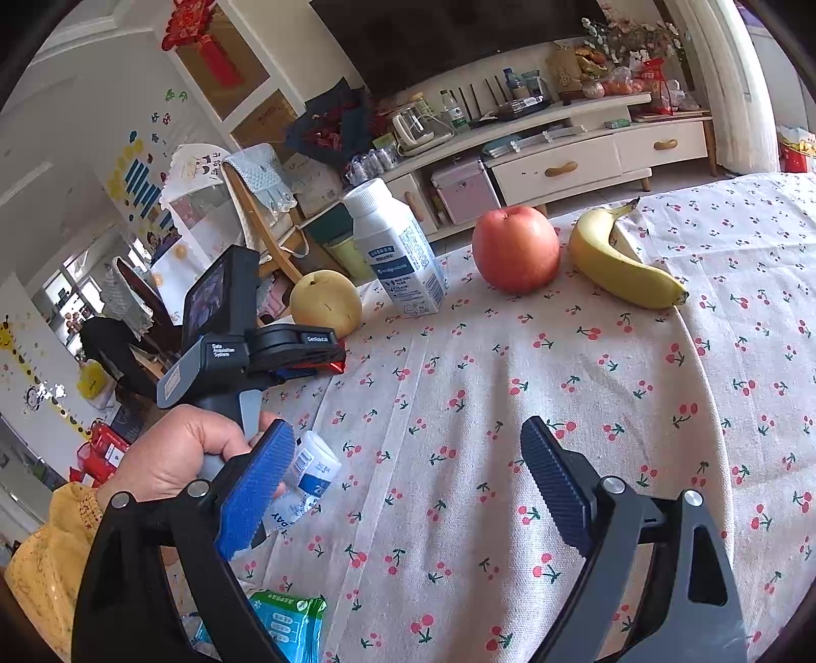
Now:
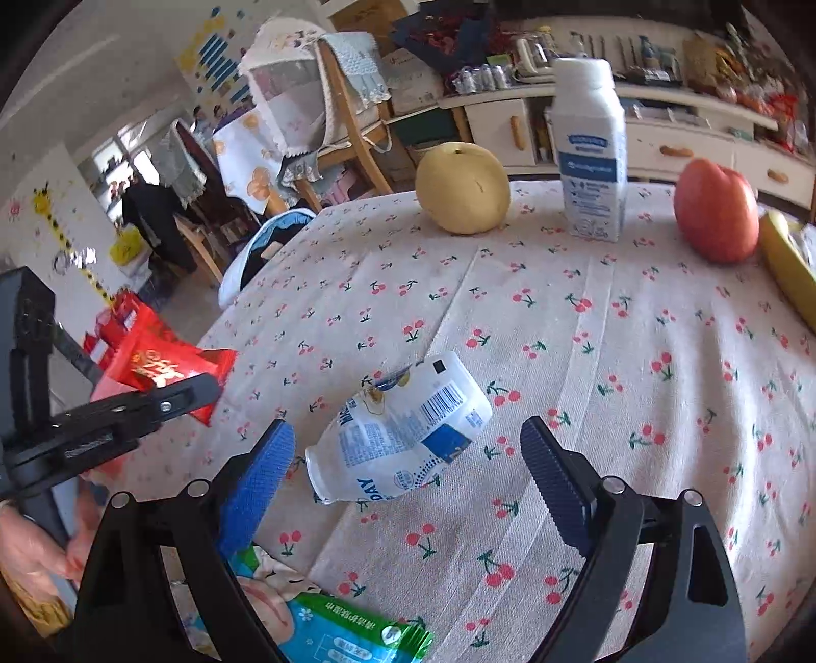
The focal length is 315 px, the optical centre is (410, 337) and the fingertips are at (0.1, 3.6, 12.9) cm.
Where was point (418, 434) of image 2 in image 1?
[295, 482]
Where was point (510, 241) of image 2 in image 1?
[363, 338]
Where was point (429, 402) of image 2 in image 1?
[294, 460]
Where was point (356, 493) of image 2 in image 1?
[274, 524]
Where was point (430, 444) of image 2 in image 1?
[302, 487]
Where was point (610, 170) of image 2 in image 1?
[405, 265]
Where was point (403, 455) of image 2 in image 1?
[291, 495]
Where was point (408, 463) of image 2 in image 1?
[294, 500]
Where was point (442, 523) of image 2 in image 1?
[324, 533]
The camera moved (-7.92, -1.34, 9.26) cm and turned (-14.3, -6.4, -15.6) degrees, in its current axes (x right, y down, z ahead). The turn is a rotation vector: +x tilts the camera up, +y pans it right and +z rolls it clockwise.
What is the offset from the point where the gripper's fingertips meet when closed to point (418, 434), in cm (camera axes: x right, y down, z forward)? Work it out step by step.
Same point in image 1: (295, 482)
Lens distortion: too large to triangulate
Depth by eye ≈ 12.5 cm
Right of the camera ≈ 0.3 cm
Down from the camera ≈ 4.0 cm
Offset = (right, down, depth) − fingertips = (0.3, 4.0, 12.5) − (0.1, 3.6, 12.9) = (0.2, 0.4, -0.4) cm
Would the fingertips close on that exact spot? yes
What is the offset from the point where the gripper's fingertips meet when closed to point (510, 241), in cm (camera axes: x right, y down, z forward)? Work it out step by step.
Same point in image 1: (363, 338)
Lens distortion: too large to triangulate
Depth by eye ≈ 23.1 cm
Right of the camera ≈ 7.9 cm
Down from the camera ≈ -7.5 cm
Offset = (right, down, depth) − fingertips = (7.9, -7.5, 23.1) − (0.1, 3.6, 12.9) = (7.8, -11.1, 10.2) cm
Would the fingertips close on that exact spot? no
